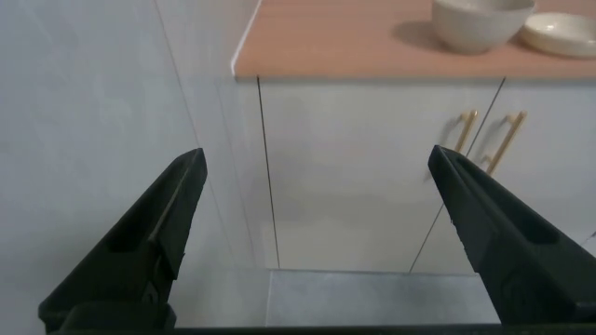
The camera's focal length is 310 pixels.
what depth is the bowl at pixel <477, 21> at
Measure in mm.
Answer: 424mm
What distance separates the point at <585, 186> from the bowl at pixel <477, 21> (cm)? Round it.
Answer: 46cm
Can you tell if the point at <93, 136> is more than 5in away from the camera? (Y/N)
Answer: Y
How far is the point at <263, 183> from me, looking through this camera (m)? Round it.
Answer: 0.64m
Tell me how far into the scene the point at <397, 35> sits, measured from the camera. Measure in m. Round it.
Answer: 0.51m
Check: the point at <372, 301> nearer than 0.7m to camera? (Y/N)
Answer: N
